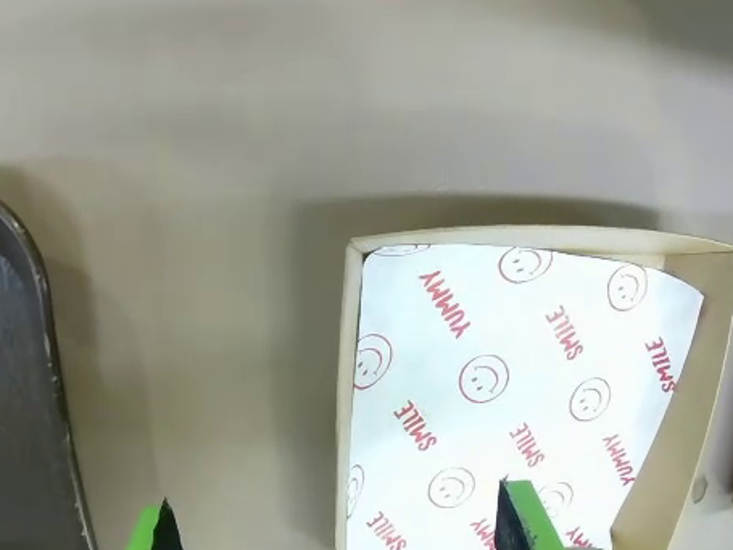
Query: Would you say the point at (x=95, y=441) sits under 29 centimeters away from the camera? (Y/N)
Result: Y
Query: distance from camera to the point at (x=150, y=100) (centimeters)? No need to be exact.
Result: 16 centimeters
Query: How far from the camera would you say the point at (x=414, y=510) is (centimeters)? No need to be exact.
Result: 20 centimeters
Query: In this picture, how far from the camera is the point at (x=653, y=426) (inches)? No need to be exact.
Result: 8 inches
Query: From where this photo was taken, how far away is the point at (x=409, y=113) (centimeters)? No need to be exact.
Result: 17 centimeters
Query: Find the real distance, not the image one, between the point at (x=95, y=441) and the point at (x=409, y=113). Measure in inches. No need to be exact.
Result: 6 inches
